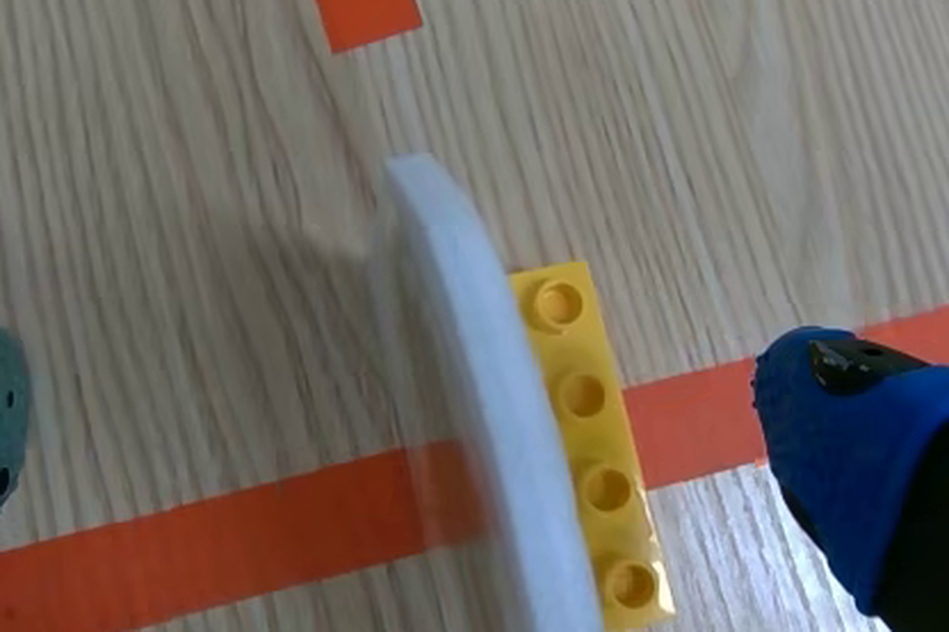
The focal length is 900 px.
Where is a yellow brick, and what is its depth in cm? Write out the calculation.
Pixel: (557, 295)
Opposite edges: (548, 267), (645, 624)
Apparent size = √((645 - 548)² + (624 - 267)²) = 370 px
True size ≈ 6.2 cm
Distance from the camera = focal length × true size / apparent size = 900 × 6.2 / 370 = 15.1 cm
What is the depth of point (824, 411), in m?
0.10
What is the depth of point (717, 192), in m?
0.18
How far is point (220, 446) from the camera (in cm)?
17.3
